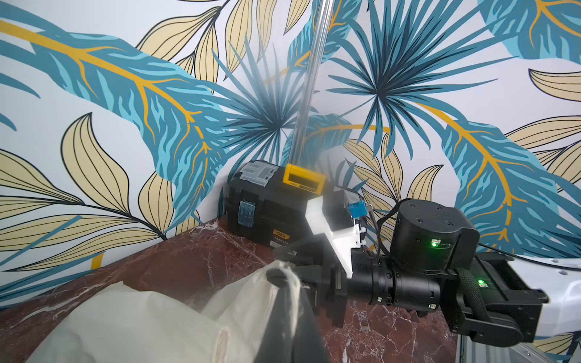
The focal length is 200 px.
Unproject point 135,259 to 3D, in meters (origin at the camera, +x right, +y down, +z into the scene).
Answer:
(-0.397, 0.188, 0.520)

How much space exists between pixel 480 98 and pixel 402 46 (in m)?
0.233

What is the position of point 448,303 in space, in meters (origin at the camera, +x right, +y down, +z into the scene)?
(0.179, 0.130, 0.230)

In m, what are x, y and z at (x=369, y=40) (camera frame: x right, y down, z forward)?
(0.242, -0.400, 0.617)

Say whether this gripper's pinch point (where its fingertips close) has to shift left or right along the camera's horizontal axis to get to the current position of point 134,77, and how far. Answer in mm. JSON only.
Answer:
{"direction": "left", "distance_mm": 306}

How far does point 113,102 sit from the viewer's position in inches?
15.35

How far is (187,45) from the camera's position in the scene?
0.445m

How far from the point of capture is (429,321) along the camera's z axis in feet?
1.806

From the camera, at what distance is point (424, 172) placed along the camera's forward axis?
23.88 inches

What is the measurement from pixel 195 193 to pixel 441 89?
0.739 meters

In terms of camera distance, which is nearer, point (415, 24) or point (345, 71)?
point (415, 24)

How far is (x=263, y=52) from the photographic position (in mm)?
597

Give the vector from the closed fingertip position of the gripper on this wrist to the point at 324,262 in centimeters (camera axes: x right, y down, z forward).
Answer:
(4.2, 4.2, 15.1)

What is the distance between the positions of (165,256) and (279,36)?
2.212 feet

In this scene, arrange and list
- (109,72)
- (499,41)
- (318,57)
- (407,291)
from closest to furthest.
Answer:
1. (407,291)
2. (109,72)
3. (499,41)
4. (318,57)

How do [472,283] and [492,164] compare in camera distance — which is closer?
[472,283]

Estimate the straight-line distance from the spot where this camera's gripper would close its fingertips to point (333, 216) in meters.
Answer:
0.124

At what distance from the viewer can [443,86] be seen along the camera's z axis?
0.529 metres

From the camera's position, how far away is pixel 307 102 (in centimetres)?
80.3

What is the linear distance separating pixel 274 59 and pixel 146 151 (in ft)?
1.433

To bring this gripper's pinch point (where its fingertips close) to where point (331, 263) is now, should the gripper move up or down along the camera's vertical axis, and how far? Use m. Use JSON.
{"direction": "down", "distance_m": 0.042}

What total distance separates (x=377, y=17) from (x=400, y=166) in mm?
416

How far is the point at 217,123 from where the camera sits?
57.7cm

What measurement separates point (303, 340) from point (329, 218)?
0.496ft

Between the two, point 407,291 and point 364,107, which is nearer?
point 407,291

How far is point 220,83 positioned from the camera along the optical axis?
0.536 meters

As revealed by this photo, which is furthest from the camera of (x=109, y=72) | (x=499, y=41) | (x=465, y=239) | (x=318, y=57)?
(x=318, y=57)
